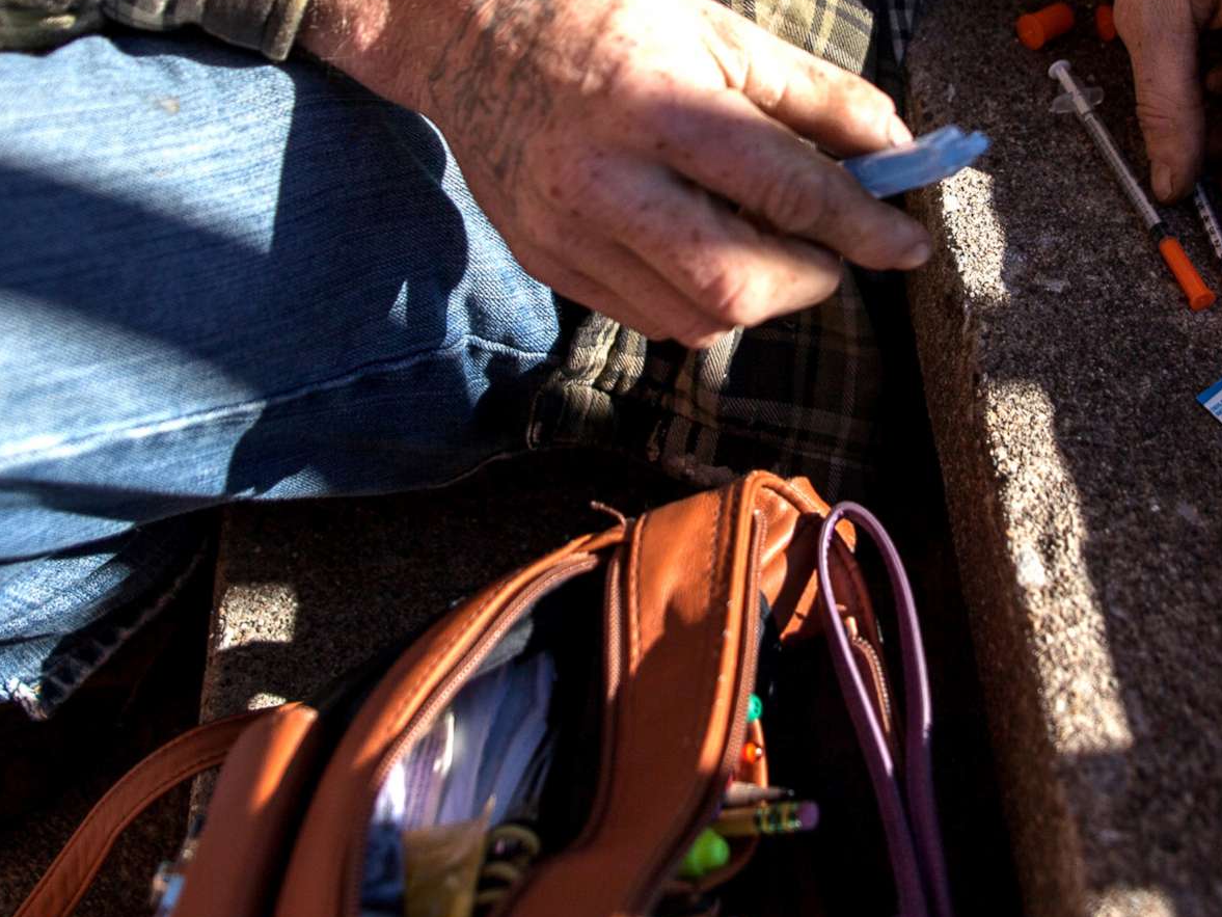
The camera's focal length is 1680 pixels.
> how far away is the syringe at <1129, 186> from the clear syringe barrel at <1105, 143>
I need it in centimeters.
1.6 centimeters
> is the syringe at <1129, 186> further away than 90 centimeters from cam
No
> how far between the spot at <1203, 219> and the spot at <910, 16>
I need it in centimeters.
11.4 centimeters
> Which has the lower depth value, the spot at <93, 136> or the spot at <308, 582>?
The spot at <93, 136>
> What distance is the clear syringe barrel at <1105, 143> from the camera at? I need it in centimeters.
48.7 centimeters
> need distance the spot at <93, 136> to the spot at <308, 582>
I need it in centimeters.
16.1 centimeters
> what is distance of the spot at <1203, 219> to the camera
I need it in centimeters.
47.0 centimeters
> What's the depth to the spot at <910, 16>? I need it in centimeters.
52.3 centimeters
